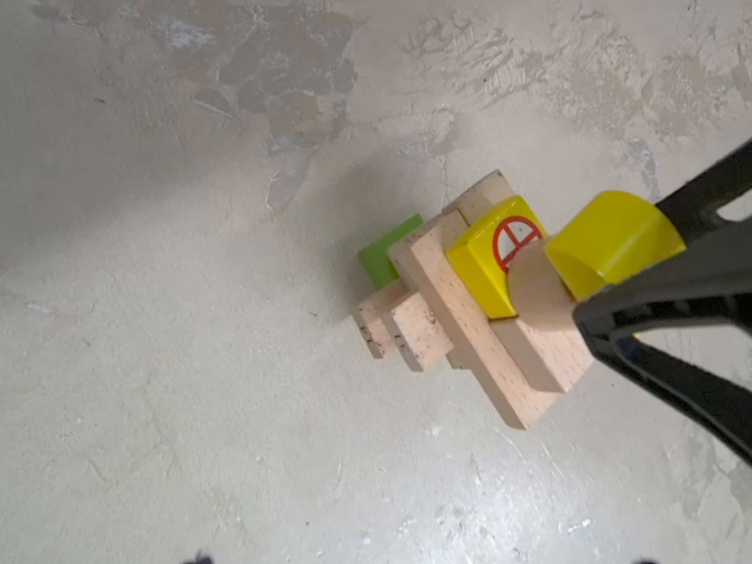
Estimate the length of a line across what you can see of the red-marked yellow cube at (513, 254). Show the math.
Physical span ≈ 3.2 cm
Endpoints: (468, 288), (543, 232)
Span in pixels = √((543 - 468)² + (288 - 232)²) = 94 px
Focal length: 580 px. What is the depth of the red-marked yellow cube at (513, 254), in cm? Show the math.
Distance from the camera = focal length · physical span / span in pixels = 580 · 3.2 / 94 = 19.7 cm
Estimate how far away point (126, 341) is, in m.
0.259
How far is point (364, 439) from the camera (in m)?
0.286
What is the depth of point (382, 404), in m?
0.293
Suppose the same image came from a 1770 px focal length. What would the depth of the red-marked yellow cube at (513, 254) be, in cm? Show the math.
Distance from the camera = focal length · physical span / span in pixels = 1770 · 3.2 / 94 = 60.3 cm
